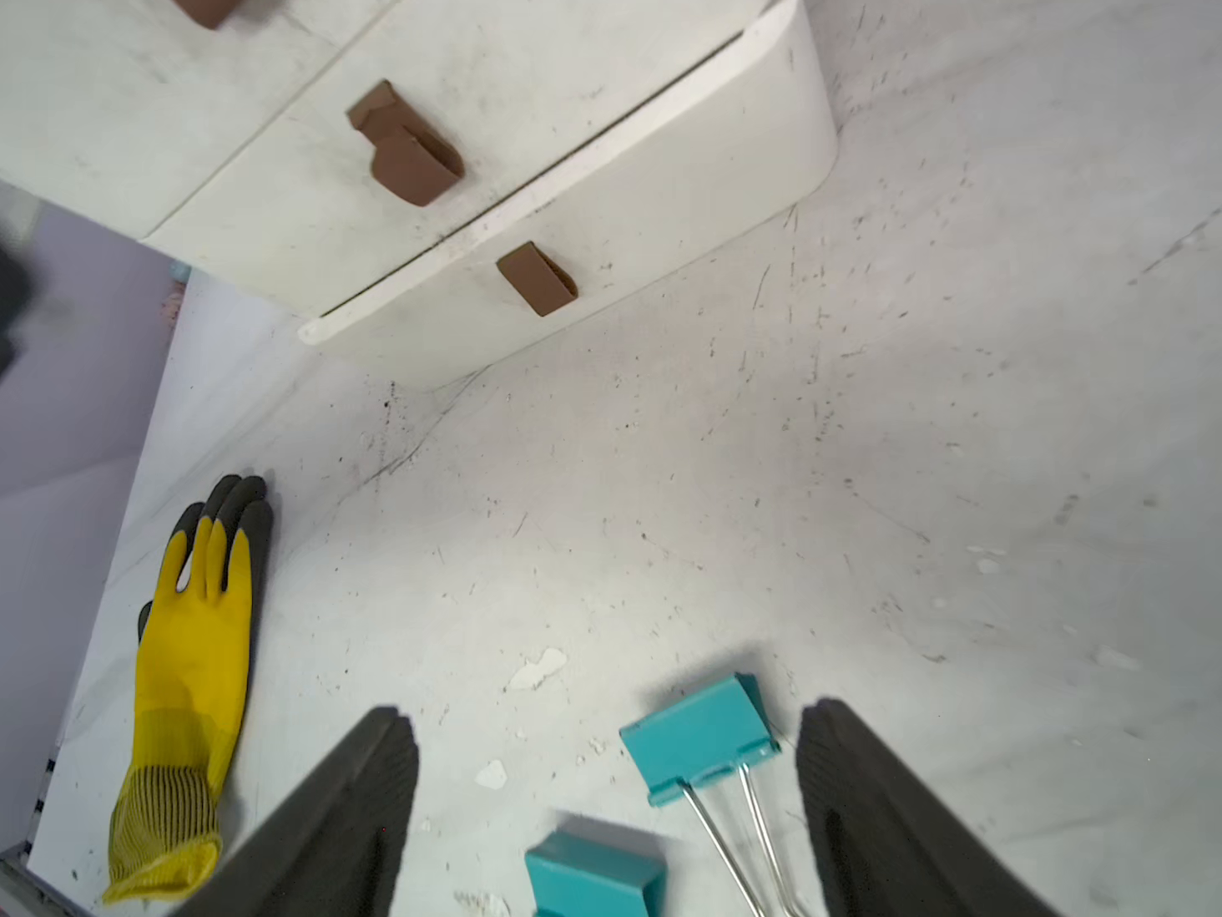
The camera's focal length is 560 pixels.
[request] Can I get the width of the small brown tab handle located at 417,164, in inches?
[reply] Around 1.1 inches, I'd say.
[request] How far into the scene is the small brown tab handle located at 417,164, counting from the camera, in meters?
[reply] I'd say 0.208 meters.
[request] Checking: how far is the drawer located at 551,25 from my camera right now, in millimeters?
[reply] 184 millimeters from the camera.
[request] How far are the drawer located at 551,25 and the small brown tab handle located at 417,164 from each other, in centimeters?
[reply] My estimate is 6.5 centimeters.
